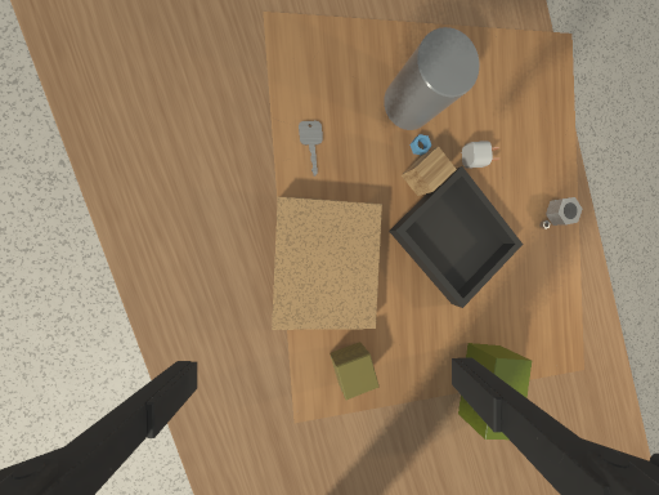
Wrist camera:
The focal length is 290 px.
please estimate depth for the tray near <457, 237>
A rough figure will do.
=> 35 cm
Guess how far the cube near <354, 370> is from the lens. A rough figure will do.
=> 29 cm
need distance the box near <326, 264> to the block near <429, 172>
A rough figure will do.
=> 15 cm
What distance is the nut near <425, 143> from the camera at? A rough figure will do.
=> 34 cm
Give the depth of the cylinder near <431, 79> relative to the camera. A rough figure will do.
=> 25 cm
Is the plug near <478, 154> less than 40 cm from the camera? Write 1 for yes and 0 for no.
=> 1
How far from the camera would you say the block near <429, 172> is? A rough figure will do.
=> 31 cm
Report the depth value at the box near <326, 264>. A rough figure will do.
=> 30 cm
